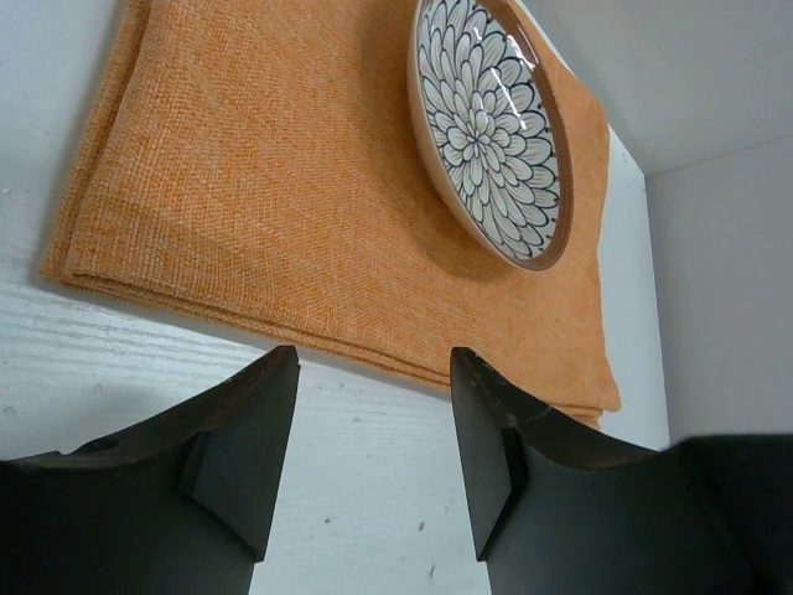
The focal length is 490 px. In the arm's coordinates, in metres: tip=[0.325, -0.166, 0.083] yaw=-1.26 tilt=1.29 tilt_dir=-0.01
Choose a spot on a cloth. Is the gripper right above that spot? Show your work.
Cloth: at (284, 198)
Going straight down, the gripper lands at: (243, 377)
Error right in the picture ≈ 0.005 m
Error up in the picture ≈ 0.079 m
Picture right, in the arm's axes = (cos(yaw), sin(yaw)) = (cos(-1.26), sin(-1.26)) = (0.306, -0.952)
Picture up, in the arm's axes = (-sin(yaw), cos(yaw)) = (0.952, 0.306)
Move = error right · picture right + error up · picture up = 0.005 · (0.306, -0.952) + 0.079 · (0.952, 0.306) = (0.077, 0.019) m
New position = tip + move = (0.325, -0.166) + (0.077, 0.019) = (0.402, -0.147) m
Length of the move = √(0.077² + 0.019²) = 0.079 m
Lined up (within 0.02 m)? 0.079 ≥ 0.02, so no
